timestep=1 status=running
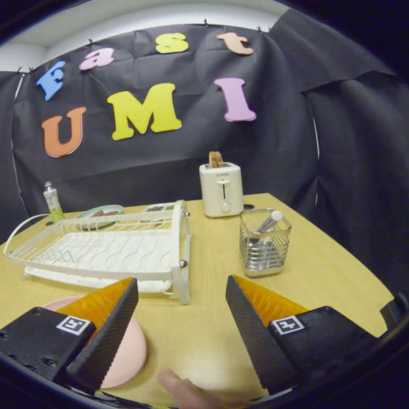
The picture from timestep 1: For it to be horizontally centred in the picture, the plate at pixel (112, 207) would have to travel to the right.
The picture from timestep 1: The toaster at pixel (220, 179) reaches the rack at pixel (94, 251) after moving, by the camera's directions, 33.2 centimetres to the left, 21.8 centimetres down and 9.8 centimetres back.
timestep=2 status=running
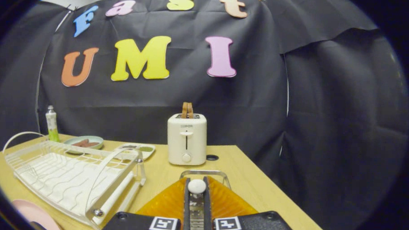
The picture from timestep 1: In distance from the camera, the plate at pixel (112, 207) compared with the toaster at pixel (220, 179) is farther.
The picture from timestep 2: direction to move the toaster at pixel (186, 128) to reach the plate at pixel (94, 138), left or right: left
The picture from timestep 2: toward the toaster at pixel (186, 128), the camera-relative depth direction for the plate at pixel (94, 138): closer
